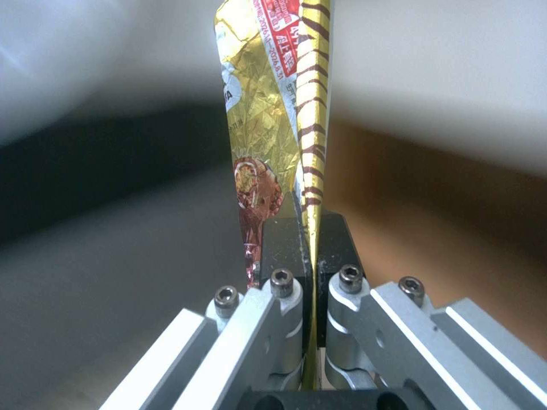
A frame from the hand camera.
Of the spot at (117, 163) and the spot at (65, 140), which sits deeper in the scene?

the spot at (117, 163)

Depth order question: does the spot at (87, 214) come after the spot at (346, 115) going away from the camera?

no

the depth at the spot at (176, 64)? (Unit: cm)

31.3 centimeters

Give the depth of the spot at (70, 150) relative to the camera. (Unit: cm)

27.1 centimeters

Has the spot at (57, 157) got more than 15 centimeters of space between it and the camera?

yes

